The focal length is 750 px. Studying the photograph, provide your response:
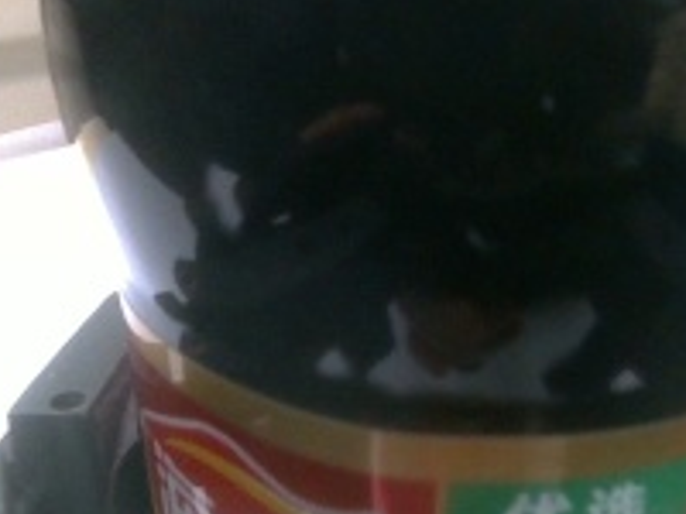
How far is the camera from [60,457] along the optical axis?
0.239ft

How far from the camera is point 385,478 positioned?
0.181 feet

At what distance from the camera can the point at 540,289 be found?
0.046 metres

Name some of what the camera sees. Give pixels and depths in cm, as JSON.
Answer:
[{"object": "bottle", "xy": [461, 258], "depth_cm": 4.6}]

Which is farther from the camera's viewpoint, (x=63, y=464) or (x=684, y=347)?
(x=63, y=464)

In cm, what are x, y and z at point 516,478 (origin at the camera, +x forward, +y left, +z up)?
(5.4, -1.3, -1.6)

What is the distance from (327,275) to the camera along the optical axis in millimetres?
49

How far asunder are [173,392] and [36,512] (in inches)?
1.02

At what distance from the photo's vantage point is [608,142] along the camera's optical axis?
42 millimetres

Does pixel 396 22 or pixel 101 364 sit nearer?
pixel 396 22

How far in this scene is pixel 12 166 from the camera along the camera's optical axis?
41.4 cm

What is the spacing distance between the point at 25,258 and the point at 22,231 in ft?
0.077

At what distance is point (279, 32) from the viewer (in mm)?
44

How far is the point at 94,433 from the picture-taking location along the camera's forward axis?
7.3 cm

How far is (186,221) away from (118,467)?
0.037 metres

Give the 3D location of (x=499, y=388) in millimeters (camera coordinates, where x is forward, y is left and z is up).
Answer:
(51, -11, -9)

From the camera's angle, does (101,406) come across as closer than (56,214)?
Yes
